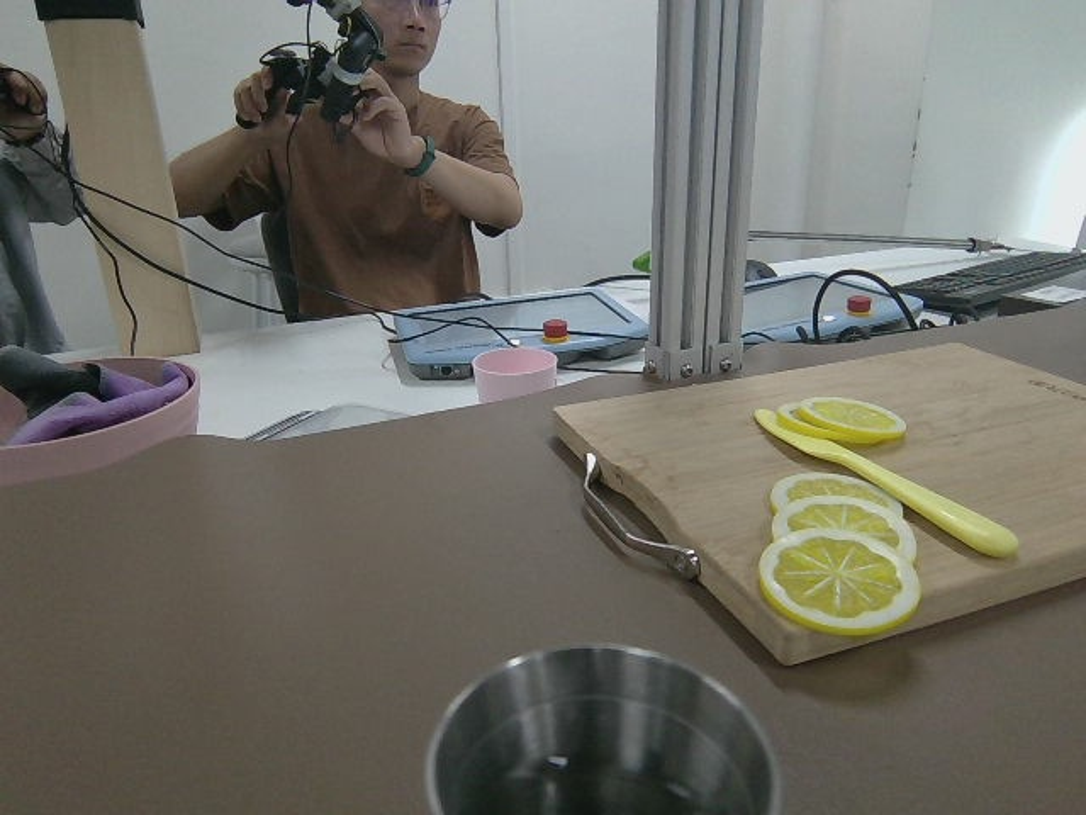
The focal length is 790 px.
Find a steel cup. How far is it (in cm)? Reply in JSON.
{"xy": [603, 736], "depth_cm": 25.1}
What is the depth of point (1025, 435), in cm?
43.4
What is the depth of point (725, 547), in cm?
33.4
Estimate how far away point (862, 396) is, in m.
0.49
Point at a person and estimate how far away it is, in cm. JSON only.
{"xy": [367, 168], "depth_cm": 138.8}
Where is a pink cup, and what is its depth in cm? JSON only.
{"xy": [515, 372], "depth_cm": 73.3}
